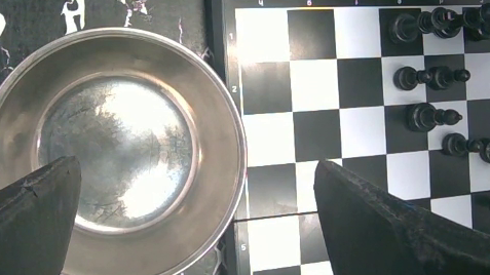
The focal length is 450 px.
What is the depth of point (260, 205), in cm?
27.3
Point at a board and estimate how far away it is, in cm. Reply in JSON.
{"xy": [308, 57], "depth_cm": 27.7}
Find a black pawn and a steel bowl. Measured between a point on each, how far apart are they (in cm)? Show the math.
Black pawn: at (426, 117), depth ≈ 28.6 cm
Steel bowl: at (112, 99), depth ≈ 26.5 cm
Offset in the image plane ≈ 19.9 cm
Depth offset = 28.6 - 26.5 = 2.1 cm
Distance = sqrt(offset in the image plane^2 + depth offset^2) = sqrt(19.9^2 + 2.1^2) = 20.0 cm
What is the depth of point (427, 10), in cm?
29.3
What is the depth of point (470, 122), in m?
0.30
